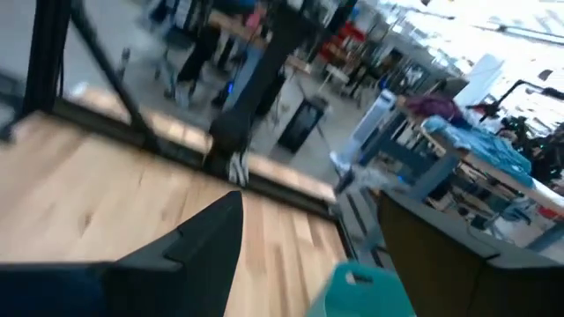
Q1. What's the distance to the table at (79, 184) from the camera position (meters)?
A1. The table at (79, 184) sits about 0.5 m away.

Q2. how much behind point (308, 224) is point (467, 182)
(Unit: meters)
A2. Something like 1.4 m.

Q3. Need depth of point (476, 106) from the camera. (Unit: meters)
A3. Somewhere near 3.3 m.

